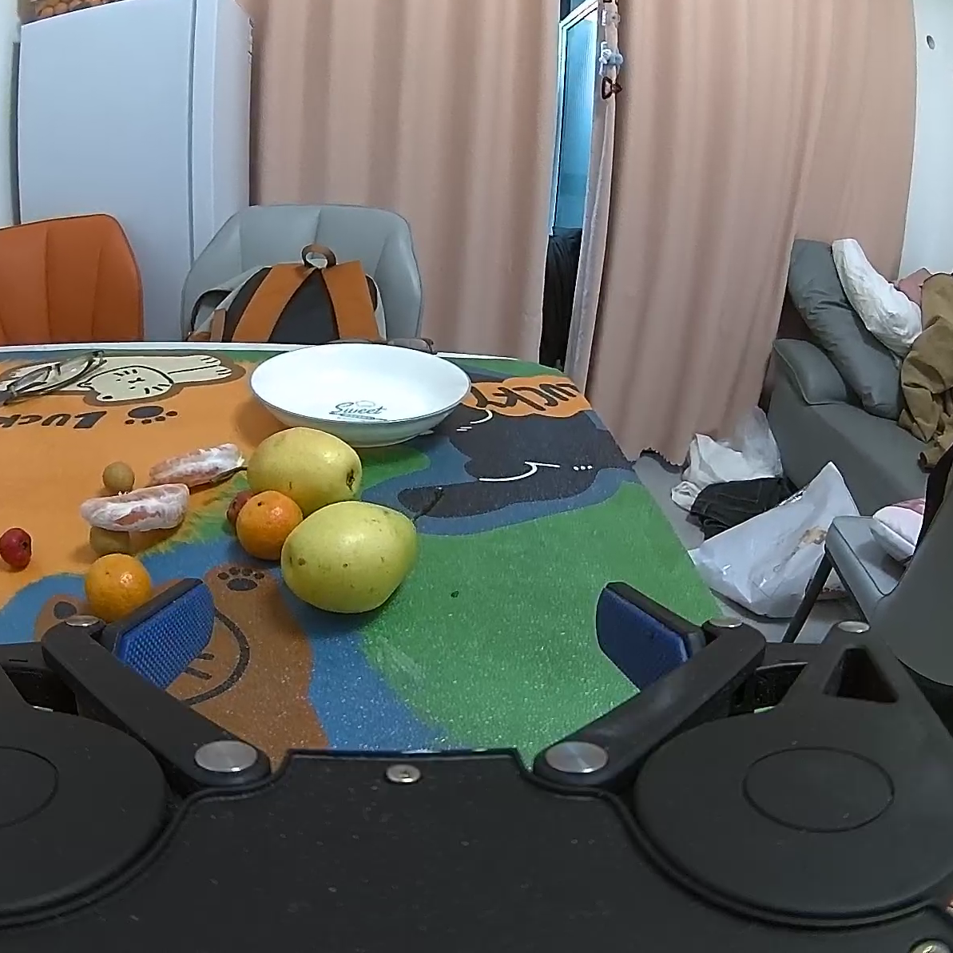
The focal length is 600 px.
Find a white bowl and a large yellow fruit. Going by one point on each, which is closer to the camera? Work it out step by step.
White bowl: at (375, 395), depth: about 59.2 cm
Large yellow fruit: at (343, 561), depth: about 29.4 cm
Comparison: 29.4 < 59.2
Answer: large yellow fruit
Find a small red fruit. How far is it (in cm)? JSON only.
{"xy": [15, 543], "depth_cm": 32.1}
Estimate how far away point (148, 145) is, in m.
1.146
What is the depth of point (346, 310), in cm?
98.0
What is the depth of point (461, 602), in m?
0.336
